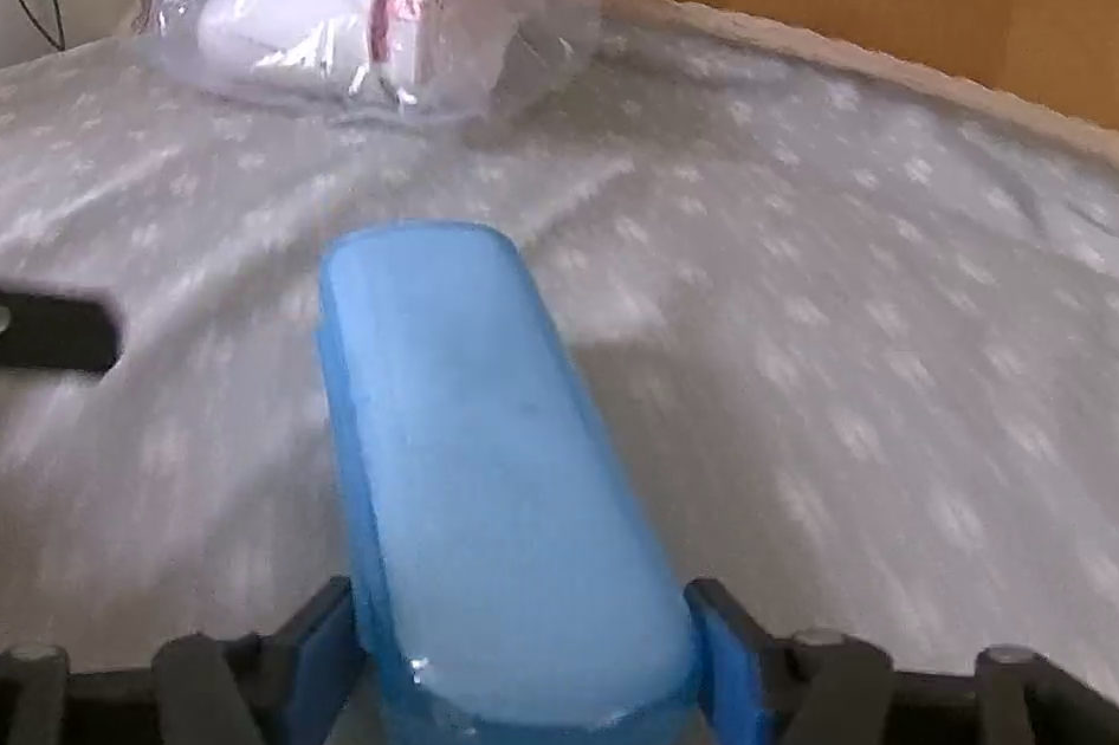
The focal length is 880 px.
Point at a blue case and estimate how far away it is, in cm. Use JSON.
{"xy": [522, 615], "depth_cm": 11.5}
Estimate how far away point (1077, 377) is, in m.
0.241
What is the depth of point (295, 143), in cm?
35.6
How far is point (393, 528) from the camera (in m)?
0.126
